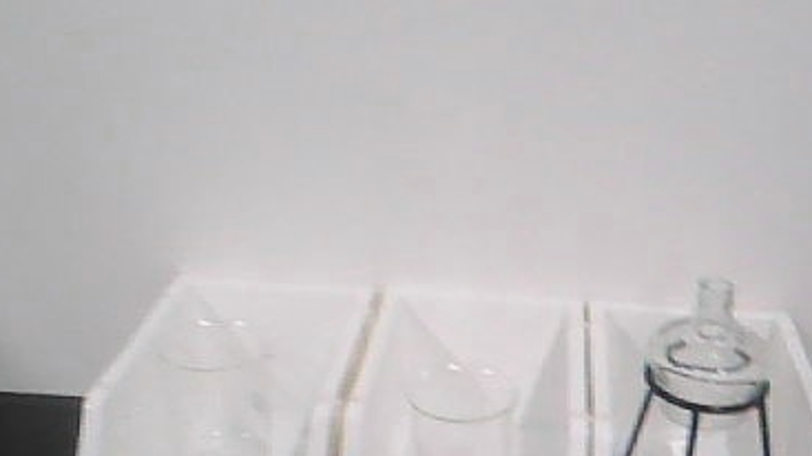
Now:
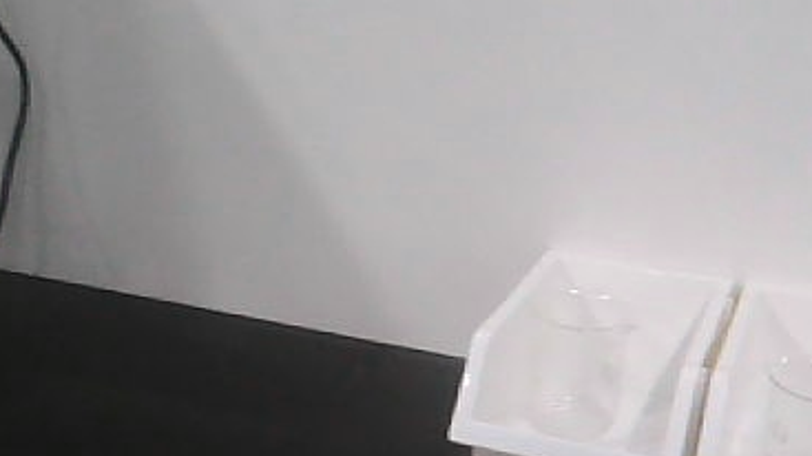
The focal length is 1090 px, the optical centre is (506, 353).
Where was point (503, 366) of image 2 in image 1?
[131, 420]
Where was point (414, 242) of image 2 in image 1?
[25, 282]
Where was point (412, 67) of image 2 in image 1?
out of view
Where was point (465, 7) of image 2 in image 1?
[34, 26]
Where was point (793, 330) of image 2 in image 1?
[438, 334]
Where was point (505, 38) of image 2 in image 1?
[86, 58]
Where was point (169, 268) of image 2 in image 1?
out of view
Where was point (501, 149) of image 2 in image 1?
[104, 176]
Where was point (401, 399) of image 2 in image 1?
out of view
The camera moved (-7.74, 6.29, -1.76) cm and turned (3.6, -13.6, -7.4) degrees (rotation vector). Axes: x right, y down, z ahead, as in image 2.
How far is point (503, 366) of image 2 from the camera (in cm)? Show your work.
Match in image 1: (131, 420)
Lens distortion: small
Without the rotation = (131, 420) rotated by (-3.6, 13.6, 7.4) degrees = (392, 454)
Shift in x = 392 - 503 = -111 px
Pixels from centre = 392 - 506 = -114 px
Depth = (focal length × move right - pixels from centre × move ahead) / shift = (1090 × (-7.74) - (-114) × (-1.76)) / (-111) = (-8436.6 - 200.64) / (-111) = -8637.24 / (-111) = 77.8 cm
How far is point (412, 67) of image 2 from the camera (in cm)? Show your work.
Match in image 1: out of view, so can't triangulate
Depth ≈ 87.4 cm
